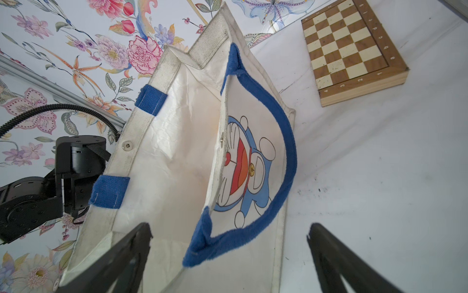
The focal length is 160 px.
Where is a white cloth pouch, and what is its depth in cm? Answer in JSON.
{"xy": [203, 156], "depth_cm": 34.7}
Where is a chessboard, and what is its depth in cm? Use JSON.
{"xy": [358, 64], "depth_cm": 29.0}
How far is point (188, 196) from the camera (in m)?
0.29
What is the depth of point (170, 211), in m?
0.25
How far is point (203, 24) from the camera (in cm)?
52.8
